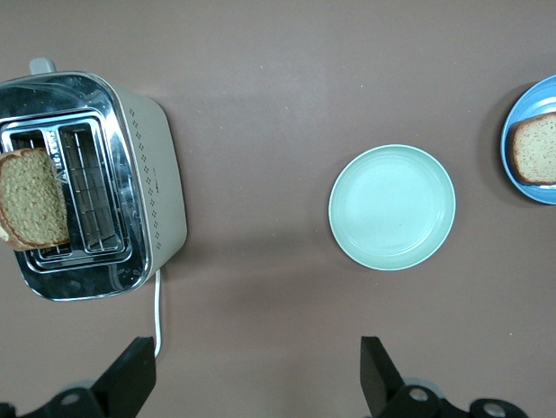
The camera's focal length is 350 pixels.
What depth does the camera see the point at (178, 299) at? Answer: 58.7 cm
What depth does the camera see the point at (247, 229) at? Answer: 56.9 cm
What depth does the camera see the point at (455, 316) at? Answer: 59.1 cm
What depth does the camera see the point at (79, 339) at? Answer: 59.6 cm
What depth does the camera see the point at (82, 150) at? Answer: 41.3 cm
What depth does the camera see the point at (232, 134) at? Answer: 54.6 cm
